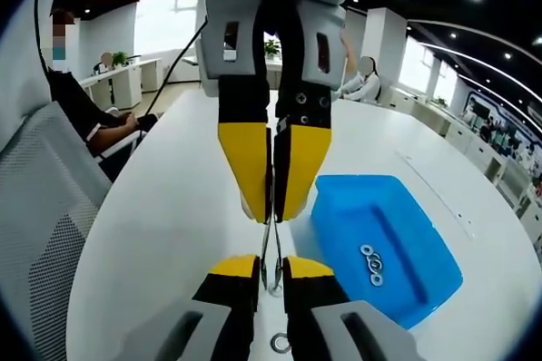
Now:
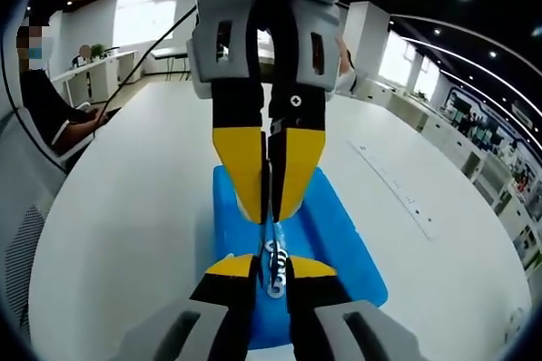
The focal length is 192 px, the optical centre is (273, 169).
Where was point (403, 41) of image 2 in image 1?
[421, 46]
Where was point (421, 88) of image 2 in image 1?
[441, 94]
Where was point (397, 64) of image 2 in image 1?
[416, 70]
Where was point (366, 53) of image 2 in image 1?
[387, 59]
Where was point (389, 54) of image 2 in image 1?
[408, 60]
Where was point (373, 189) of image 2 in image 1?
[425, 196]
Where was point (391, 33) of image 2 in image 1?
[409, 38]
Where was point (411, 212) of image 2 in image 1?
[455, 216]
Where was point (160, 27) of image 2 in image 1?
[181, 36]
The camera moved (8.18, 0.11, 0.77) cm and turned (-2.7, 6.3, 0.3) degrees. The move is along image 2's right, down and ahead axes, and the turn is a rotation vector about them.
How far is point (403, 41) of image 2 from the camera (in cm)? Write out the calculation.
In image 1: (421, 46)
Lens distortion: too large to triangulate
Depth ≈ 345.8 cm
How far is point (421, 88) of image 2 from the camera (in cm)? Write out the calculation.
In image 1: (441, 94)
Lens distortion: too large to triangulate
Depth ≈ 407.9 cm
